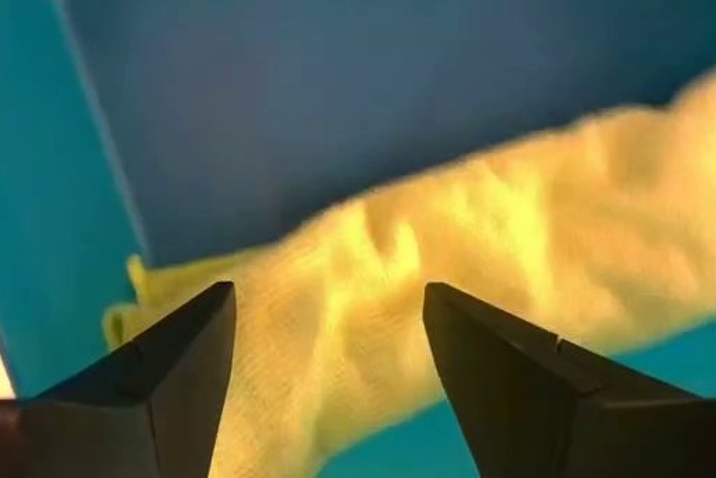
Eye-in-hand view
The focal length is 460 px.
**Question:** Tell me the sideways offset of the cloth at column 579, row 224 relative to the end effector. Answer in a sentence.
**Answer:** The side-to-side move that centers the gripper on the cloth at column 579, row 224 is 67mm to the right.

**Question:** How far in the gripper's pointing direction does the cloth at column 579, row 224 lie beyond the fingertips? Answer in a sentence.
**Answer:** Projected onto the approach axis, the distance from the fingertips to the cloth at column 579, row 224 comes to 23mm.

